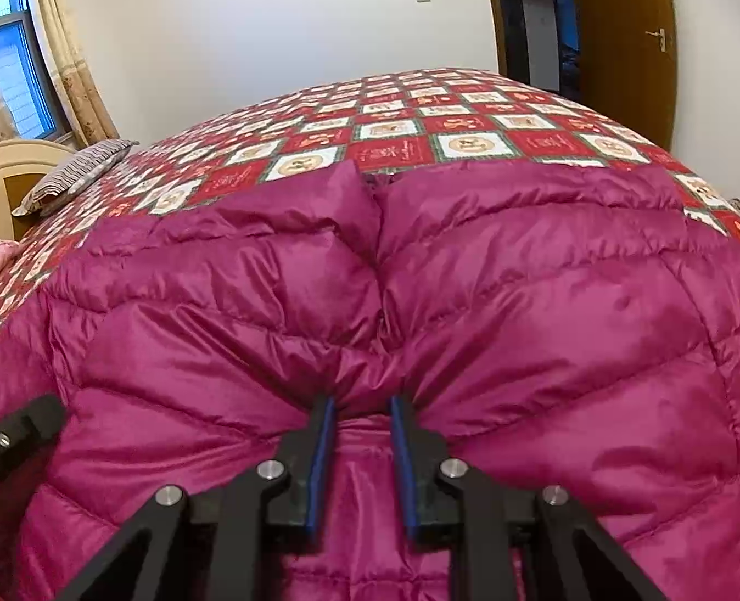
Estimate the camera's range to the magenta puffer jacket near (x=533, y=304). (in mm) 113
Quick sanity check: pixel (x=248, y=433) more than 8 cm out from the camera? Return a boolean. True
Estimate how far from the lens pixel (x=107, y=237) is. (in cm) 17.2
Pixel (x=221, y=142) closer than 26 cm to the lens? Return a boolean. False
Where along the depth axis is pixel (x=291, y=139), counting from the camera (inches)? 13.4
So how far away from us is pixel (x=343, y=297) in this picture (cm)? 13.3
